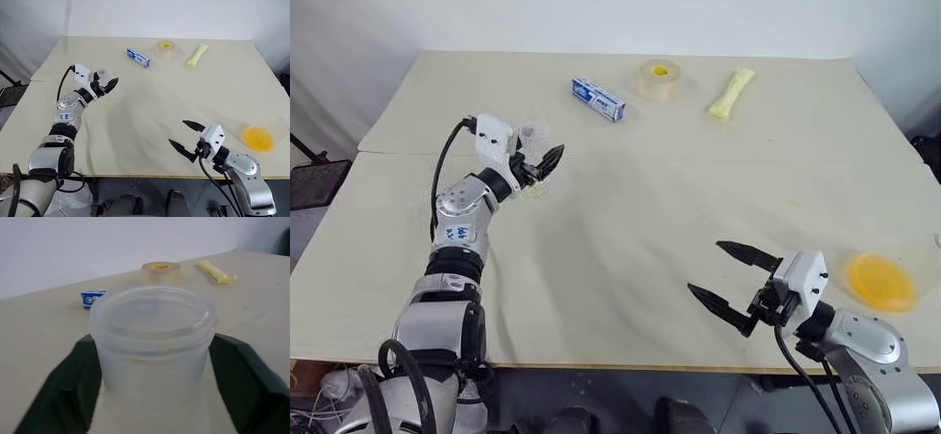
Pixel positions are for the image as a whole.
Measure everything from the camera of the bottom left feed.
- nearer to lens (the spot at column 262, row 328 / the spot at column 239, row 364): The spot at column 239, row 364.
- depth to the spot at column 59, row 370: 6.6 cm.
- measured depth of the spot at column 95, row 355: 6.8 cm.
- Euclidean distance the spot at column 239, row 364 to the spot at column 258, row 325: 28.0 cm.
- measured distance the spot at column 59, row 370 to the spot at column 253, row 364: 7.0 cm.
